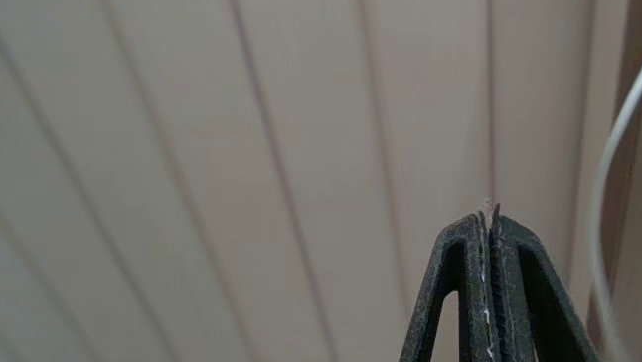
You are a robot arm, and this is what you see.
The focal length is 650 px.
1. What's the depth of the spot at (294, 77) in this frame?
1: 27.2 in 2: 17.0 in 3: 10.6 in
1
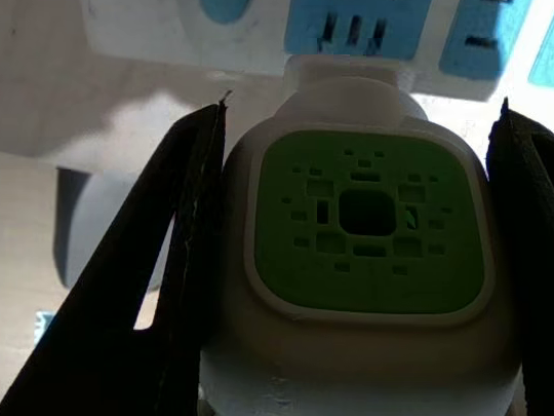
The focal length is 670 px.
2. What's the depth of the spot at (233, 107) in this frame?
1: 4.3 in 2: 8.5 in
2
